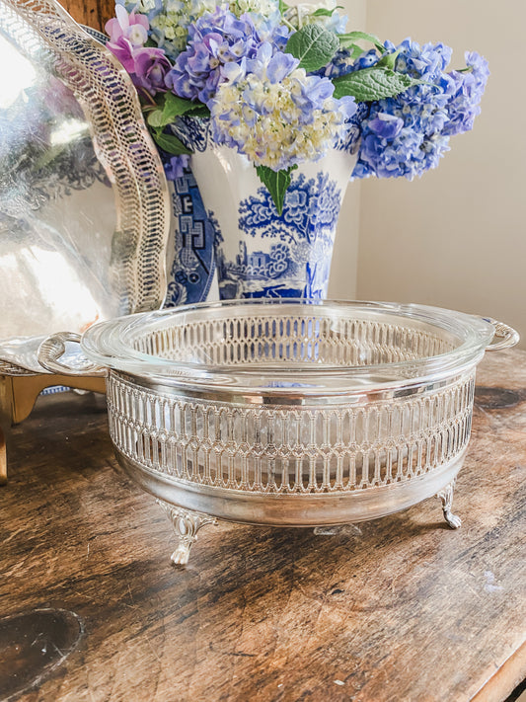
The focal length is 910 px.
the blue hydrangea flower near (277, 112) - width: 10.8 centimeters
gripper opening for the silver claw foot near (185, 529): 2.7 centimeters
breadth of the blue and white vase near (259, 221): 17.4 centimeters
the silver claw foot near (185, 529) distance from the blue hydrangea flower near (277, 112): 32.4 centimeters
